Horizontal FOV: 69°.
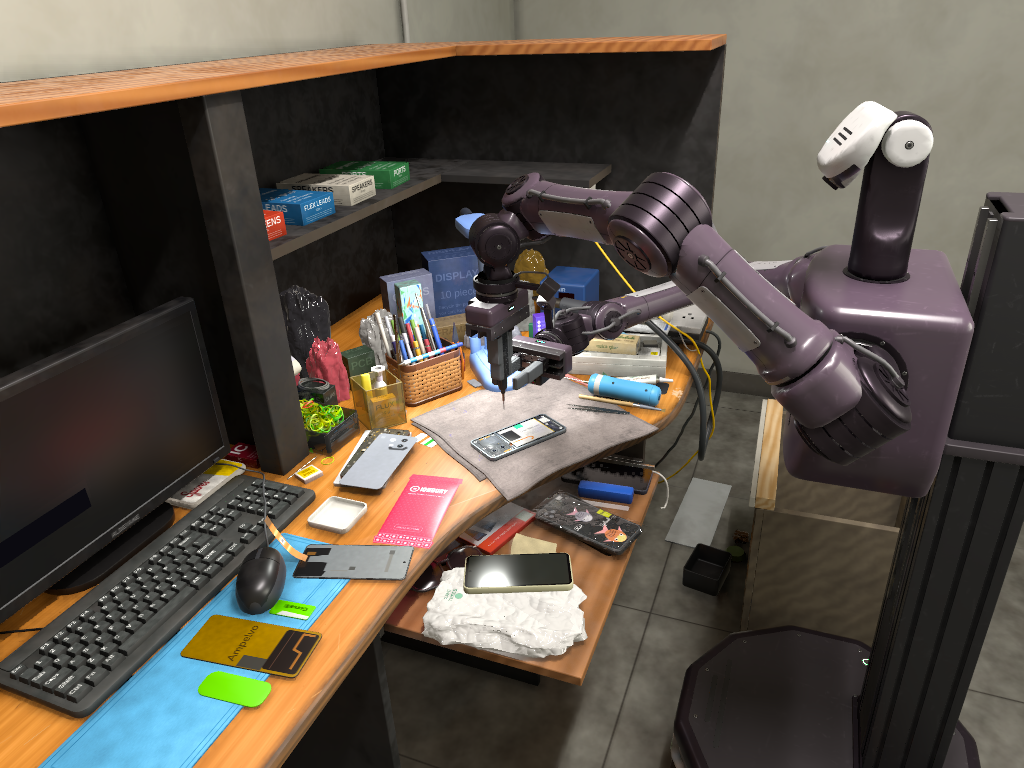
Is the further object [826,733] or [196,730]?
[826,733]

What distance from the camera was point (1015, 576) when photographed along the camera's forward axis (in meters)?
2.034

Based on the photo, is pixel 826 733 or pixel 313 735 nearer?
pixel 313 735

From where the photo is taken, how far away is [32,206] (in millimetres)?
1092

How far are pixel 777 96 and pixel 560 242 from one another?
119.1 centimetres

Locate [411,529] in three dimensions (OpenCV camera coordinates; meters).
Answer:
(-0.148, 0.214, 1.091)

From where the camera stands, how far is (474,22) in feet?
8.014

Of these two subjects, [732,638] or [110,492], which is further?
[732,638]

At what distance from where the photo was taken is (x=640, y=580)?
6.819ft

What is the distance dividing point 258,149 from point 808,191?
1.932 metres

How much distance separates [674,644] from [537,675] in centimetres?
36.9

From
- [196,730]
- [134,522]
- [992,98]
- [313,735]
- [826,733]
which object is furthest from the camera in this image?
[992,98]

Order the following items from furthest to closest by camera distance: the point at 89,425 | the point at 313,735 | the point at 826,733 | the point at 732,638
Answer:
the point at 732,638
the point at 826,733
the point at 313,735
the point at 89,425

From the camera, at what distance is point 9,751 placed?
0.788m

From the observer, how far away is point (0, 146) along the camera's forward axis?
103.8 cm

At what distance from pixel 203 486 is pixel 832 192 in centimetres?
229.9

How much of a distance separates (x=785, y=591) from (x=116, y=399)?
54.75 inches

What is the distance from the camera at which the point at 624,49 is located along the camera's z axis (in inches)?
56.83

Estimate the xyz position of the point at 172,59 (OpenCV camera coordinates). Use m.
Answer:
(-0.616, -0.589, 1.344)

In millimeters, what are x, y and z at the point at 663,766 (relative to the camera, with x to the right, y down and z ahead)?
(321, 811, 1569)

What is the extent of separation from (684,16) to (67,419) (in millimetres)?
2353

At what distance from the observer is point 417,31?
211.8 cm

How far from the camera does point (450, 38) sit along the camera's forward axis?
2.305 metres
